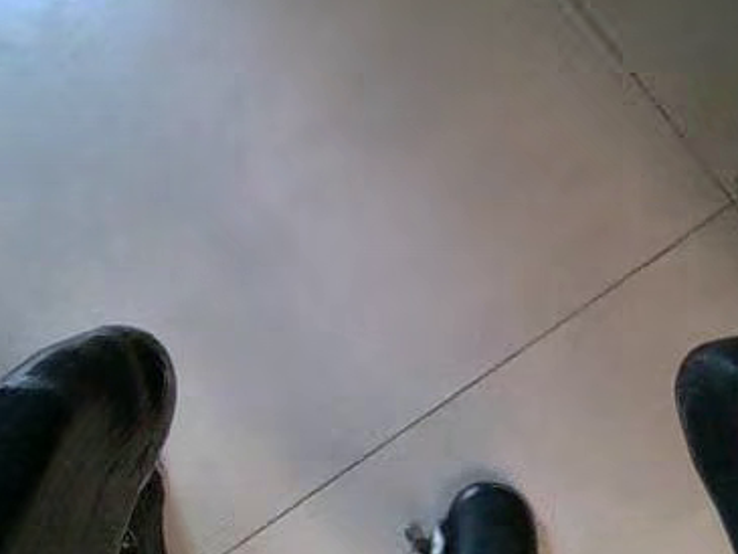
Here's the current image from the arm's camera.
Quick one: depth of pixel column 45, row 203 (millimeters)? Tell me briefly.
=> Looks like 683mm.
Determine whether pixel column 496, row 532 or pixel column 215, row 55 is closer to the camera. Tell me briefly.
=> Closer: pixel column 496, row 532
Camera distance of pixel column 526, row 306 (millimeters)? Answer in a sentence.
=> I'd estimate 622mm.
